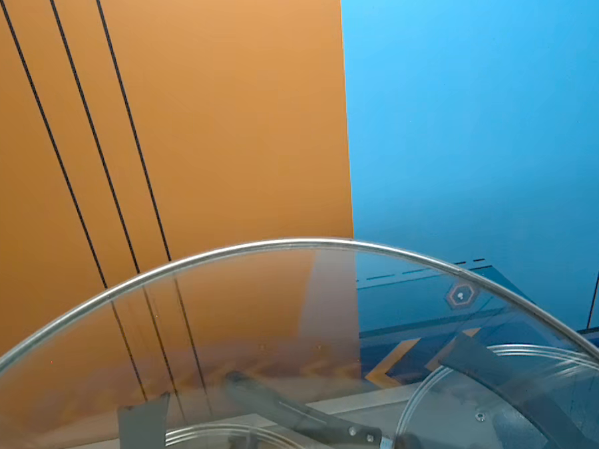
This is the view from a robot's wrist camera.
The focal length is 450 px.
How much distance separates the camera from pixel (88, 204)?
Roughly 45.8 cm.

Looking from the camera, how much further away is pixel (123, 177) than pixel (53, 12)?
Roughly 7.1 cm.

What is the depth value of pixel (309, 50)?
Roughly 40.7 cm.

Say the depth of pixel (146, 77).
Roughly 40.6 cm.

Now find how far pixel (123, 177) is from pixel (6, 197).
Roughly 11.0 cm.

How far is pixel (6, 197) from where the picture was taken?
Roughly 44.7 cm.

